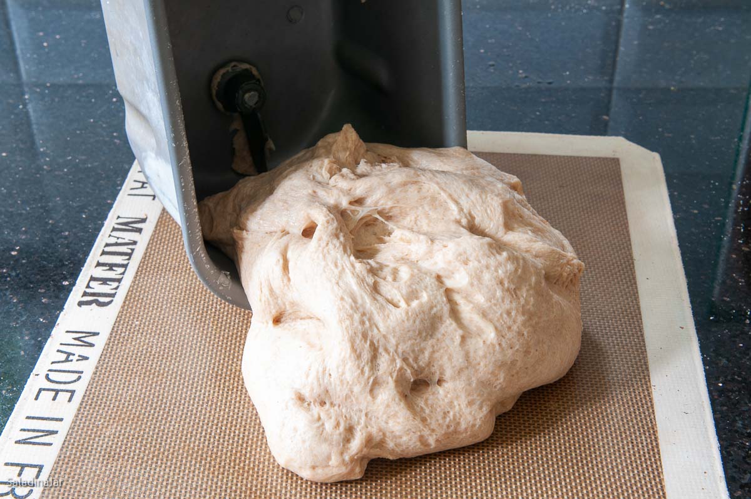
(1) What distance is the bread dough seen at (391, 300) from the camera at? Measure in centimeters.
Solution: 54.9
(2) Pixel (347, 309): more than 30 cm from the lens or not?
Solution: Yes
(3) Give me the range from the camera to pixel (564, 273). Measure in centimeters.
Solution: 59.4
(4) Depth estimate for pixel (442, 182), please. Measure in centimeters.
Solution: 60.4
